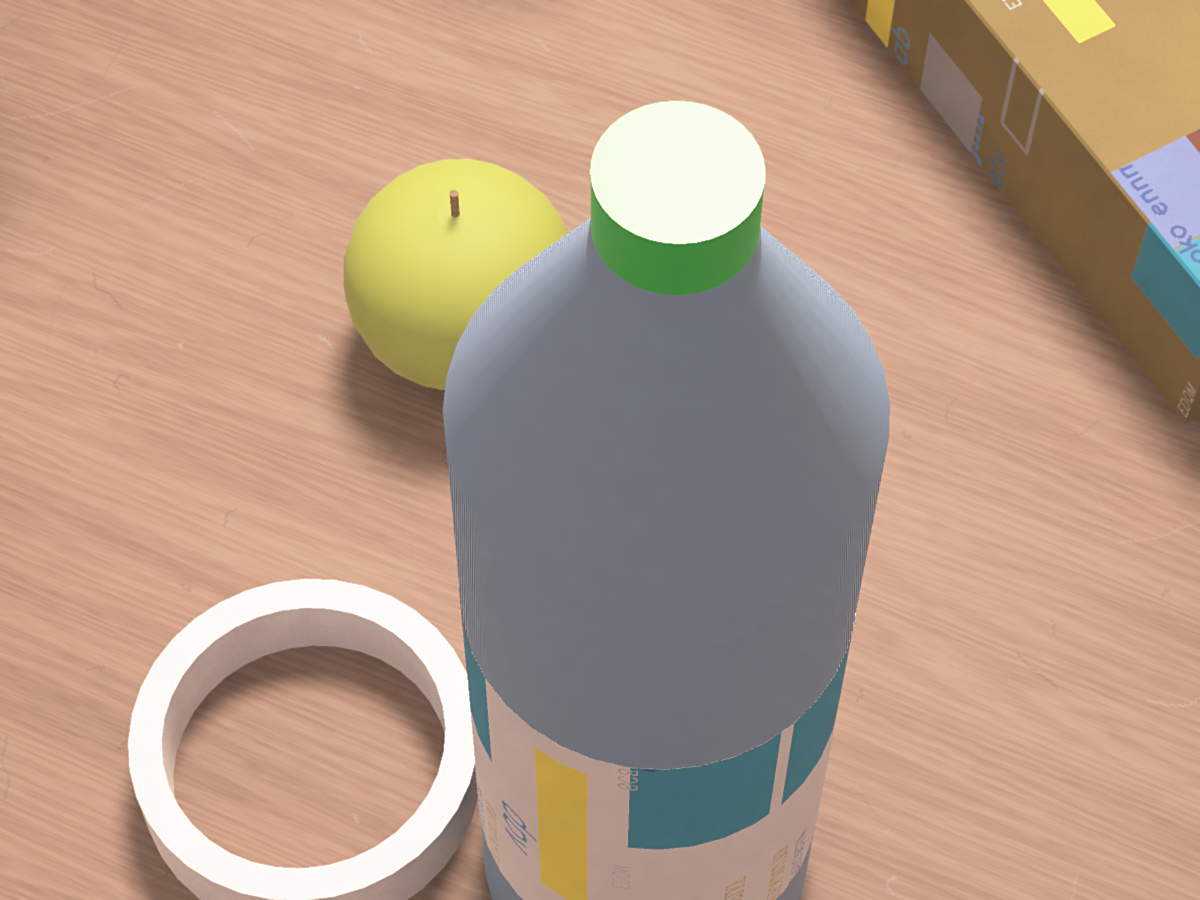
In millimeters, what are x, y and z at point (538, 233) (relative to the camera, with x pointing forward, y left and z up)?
(767, 17, 61)

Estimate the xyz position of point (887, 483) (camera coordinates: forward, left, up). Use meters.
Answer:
(0.790, -0.084, -0.010)

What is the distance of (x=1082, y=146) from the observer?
78.0 cm

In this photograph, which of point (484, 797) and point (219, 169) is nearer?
point (484, 797)

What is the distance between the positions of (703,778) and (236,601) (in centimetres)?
20.3

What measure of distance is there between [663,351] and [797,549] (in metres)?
0.05

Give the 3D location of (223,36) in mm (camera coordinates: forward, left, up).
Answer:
(872, 121, 133)

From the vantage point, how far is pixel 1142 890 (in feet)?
2.39

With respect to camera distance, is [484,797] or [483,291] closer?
[484,797]

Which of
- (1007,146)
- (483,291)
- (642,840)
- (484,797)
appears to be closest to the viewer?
(642,840)

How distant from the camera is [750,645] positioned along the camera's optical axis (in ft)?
1.75

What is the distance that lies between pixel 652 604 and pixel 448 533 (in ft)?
0.91

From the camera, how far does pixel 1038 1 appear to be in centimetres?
80.4

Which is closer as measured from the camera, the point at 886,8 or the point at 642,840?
the point at 642,840

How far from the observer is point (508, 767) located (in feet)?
2.02

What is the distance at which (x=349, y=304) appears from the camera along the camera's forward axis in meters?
0.78

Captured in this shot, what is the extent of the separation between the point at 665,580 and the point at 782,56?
15.52 inches

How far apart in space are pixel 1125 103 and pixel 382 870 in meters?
0.31

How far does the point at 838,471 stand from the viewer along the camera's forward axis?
51.3 cm

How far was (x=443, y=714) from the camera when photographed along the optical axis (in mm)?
735

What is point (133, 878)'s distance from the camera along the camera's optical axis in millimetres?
729

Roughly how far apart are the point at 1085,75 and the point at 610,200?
1.194ft

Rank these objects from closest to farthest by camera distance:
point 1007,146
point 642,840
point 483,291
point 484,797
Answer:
point 642,840 < point 484,797 < point 483,291 < point 1007,146
